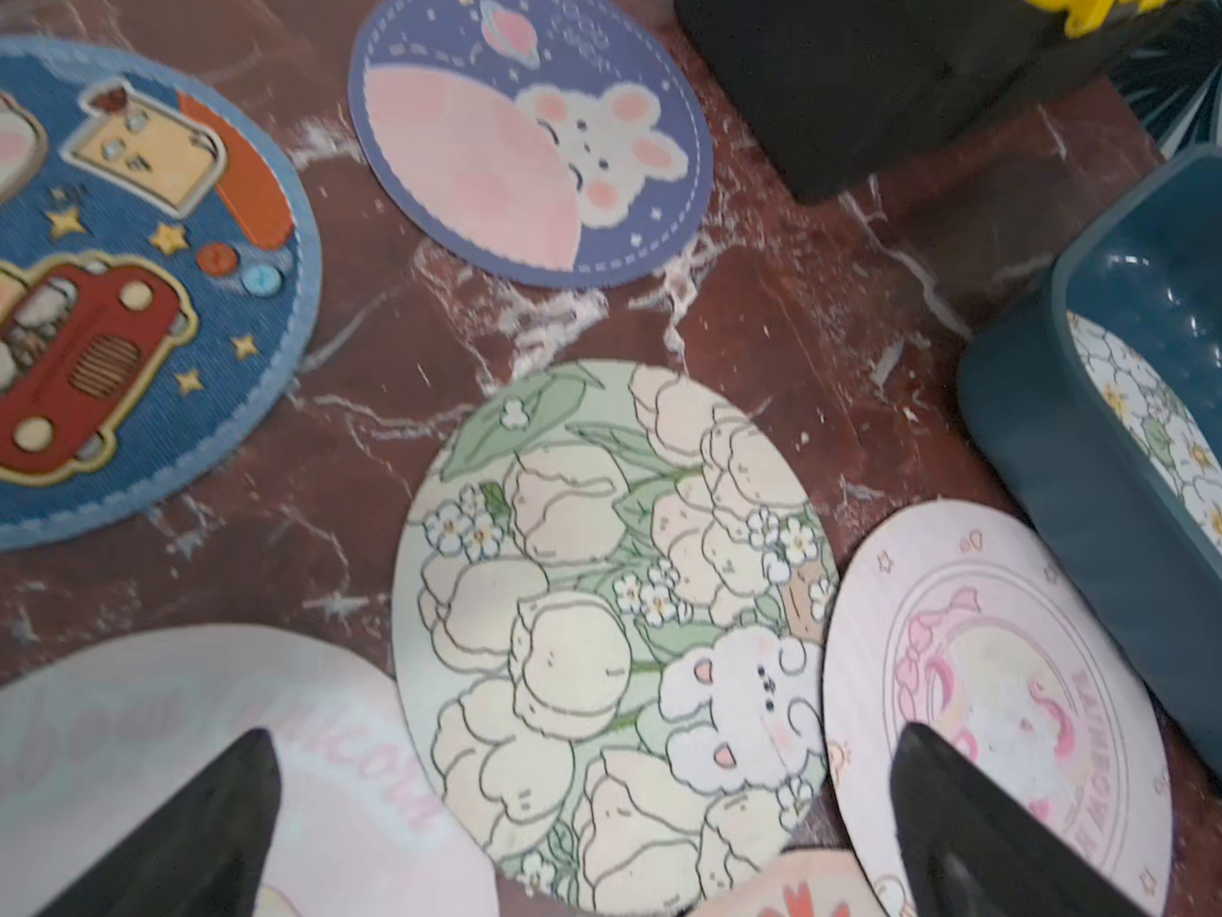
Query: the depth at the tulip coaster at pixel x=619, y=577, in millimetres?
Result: 235 millimetres from the camera.
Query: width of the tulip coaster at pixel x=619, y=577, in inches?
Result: Around 6.5 inches, I'd say.
